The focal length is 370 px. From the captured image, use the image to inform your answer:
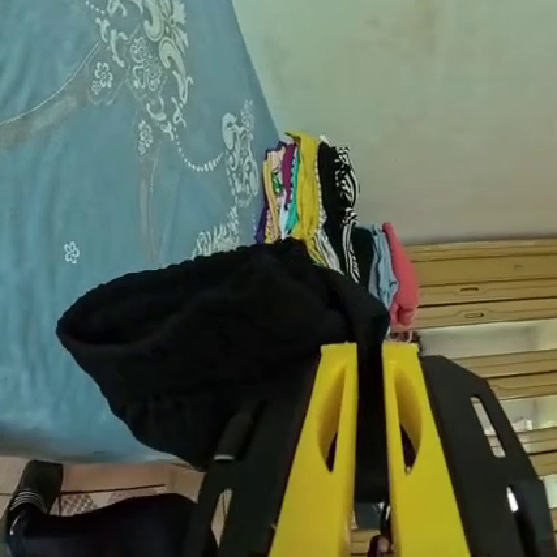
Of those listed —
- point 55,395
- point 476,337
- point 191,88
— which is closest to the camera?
point 55,395

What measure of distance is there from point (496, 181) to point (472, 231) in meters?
0.585

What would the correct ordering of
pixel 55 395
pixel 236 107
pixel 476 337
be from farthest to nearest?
pixel 476 337 → pixel 236 107 → pixel 55 395

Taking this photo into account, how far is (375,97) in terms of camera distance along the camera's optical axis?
180.0 centimetres

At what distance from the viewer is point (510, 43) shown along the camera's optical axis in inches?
54.11

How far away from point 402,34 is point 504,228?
187.0 centimetres

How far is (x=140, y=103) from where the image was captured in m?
0.844

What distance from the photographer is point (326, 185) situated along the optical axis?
1.555 meters

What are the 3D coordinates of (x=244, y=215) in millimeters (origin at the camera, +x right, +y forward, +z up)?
(-132, 1437, 240)

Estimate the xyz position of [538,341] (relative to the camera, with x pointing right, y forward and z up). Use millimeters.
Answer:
(2065, 2435, -428)

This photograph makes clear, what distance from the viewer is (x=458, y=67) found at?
155.8cm

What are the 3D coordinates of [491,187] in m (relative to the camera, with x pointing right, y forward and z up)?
(1.413, 2.261, 0.696)

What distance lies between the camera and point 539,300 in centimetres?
252.1

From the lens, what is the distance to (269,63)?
167.5cm

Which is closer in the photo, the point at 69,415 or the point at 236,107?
the point at 69,415

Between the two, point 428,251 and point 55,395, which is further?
point 428,251

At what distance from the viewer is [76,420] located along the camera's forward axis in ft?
1.861

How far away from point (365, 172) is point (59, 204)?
78.19 inches

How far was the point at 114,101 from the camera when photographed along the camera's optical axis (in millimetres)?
753

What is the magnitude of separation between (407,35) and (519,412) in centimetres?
259.2

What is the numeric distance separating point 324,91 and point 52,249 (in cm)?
162.1

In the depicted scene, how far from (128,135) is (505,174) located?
2.276m

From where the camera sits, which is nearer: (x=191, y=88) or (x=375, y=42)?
(x=191, y=88)
